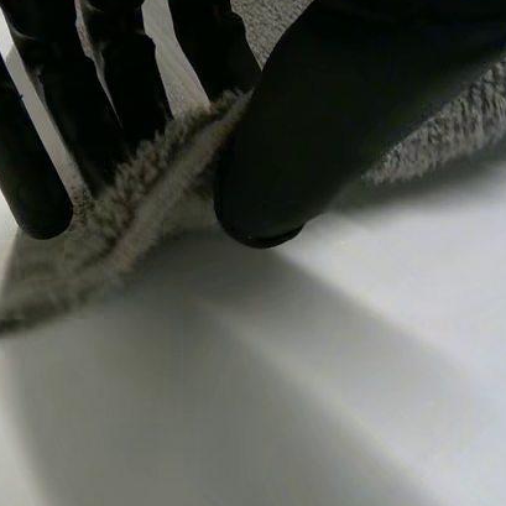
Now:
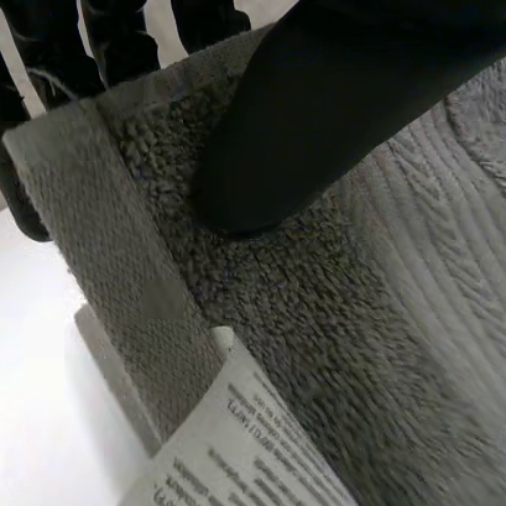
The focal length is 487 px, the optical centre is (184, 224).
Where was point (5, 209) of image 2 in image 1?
out of view
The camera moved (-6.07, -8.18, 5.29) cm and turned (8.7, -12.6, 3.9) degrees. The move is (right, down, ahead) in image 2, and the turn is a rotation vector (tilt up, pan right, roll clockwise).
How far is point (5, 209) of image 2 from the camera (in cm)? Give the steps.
Match in image 1: out of view, so can't triangulate
Depth by eye: about 66.1 cm
